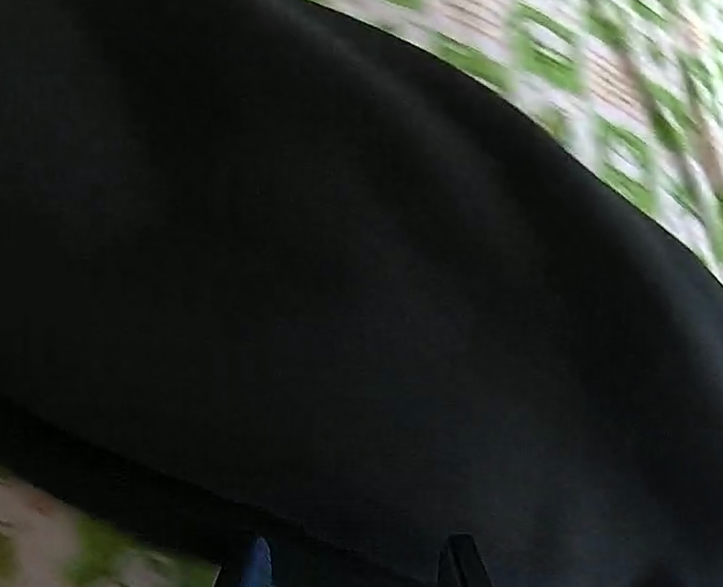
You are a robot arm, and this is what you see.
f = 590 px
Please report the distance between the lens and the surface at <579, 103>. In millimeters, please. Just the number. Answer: 238
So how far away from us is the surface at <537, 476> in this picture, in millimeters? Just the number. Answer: 145
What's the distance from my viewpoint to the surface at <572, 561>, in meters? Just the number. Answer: 0.144
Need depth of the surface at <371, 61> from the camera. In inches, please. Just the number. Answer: 6.3
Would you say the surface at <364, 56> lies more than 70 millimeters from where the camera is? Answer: yep
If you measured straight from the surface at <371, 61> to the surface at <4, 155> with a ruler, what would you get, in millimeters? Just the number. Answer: 100
